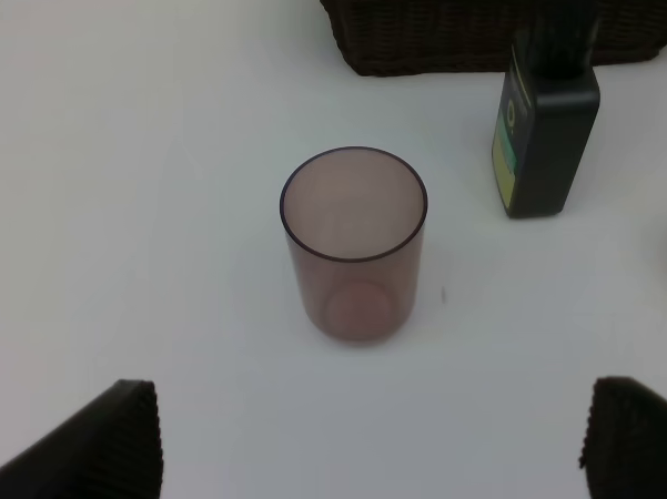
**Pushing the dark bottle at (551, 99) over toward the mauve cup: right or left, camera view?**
Left

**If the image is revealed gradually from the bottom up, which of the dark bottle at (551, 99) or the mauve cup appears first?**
The mauve cup

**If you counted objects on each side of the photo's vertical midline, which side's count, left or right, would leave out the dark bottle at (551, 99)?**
Left

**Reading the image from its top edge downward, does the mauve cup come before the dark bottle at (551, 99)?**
No

